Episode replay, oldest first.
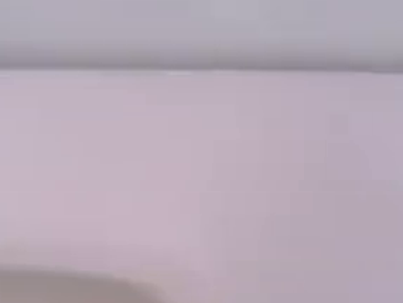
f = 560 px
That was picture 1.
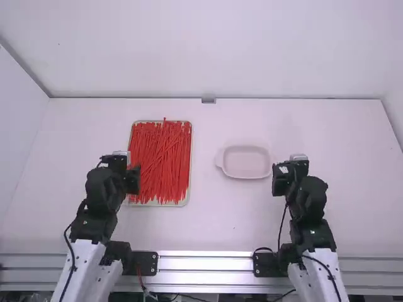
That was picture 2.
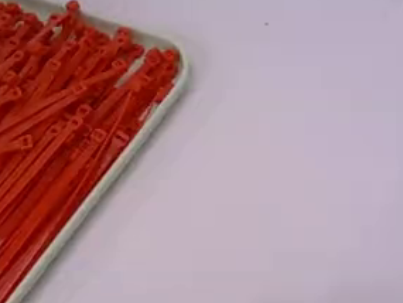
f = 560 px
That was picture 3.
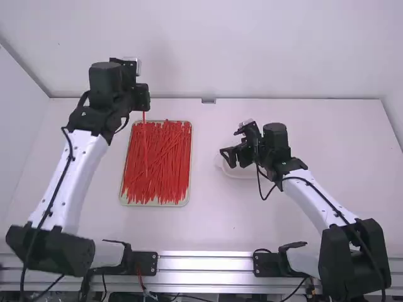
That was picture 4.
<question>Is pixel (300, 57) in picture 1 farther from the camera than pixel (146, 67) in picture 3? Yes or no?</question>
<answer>yes</answer>
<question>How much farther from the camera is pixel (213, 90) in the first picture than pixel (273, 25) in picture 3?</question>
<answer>124 mm</answer>
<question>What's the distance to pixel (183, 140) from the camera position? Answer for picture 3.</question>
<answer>349 mm</answer>
